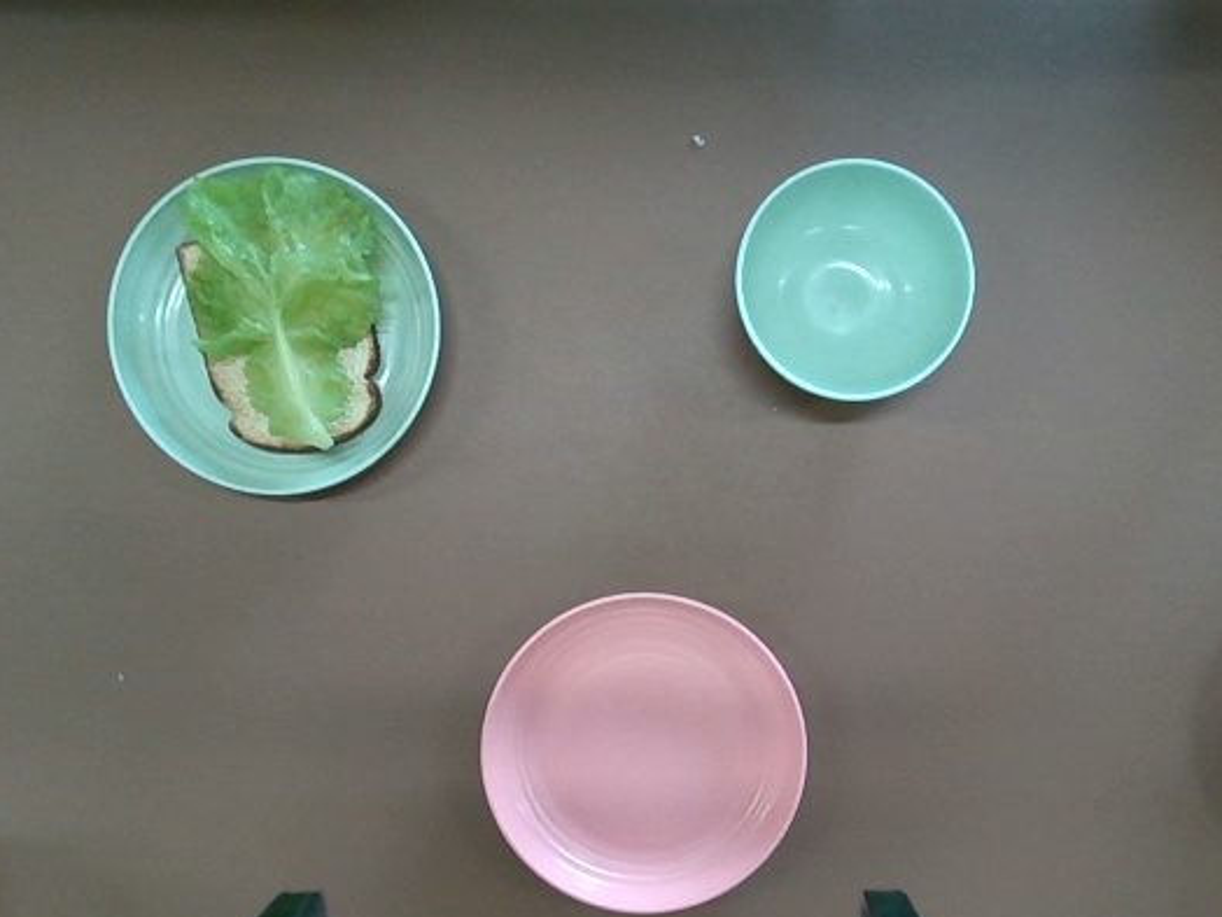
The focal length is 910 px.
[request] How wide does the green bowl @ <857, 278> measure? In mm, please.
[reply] 136
